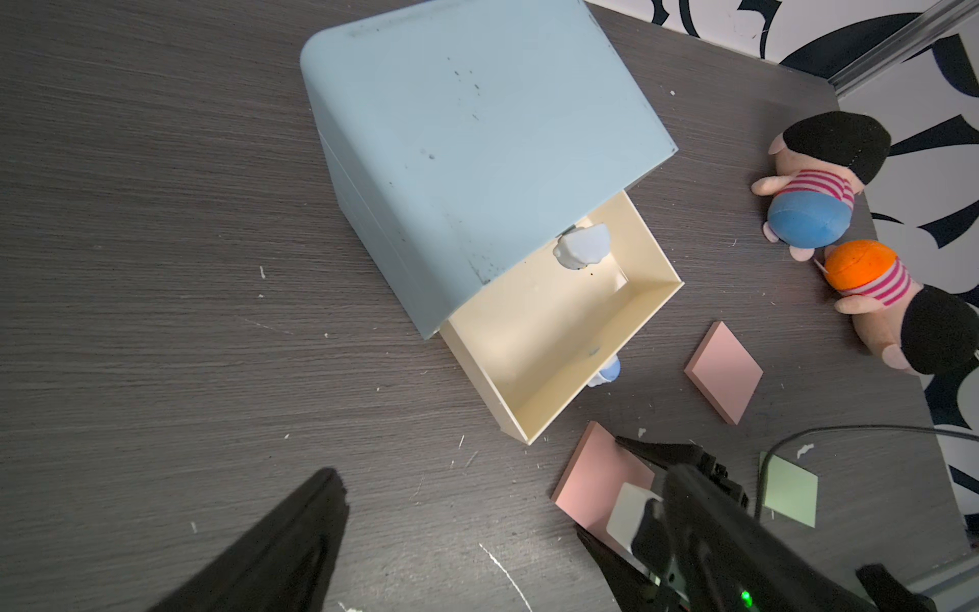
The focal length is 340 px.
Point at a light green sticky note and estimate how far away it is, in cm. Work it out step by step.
Pixel: (790, 483)
Endpoints: (783, 514), (803, 468)
Apparent size = √((803 − 783)² + (514 − 468)²) = 50 px
Real size ≈ 5.6 cm
Distance = focal length × real size / apparent size = 340 × 5.6 / 50 = 38.1 cm
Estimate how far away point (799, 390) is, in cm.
42.9
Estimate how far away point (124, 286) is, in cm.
24.3
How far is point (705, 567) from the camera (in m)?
0.081
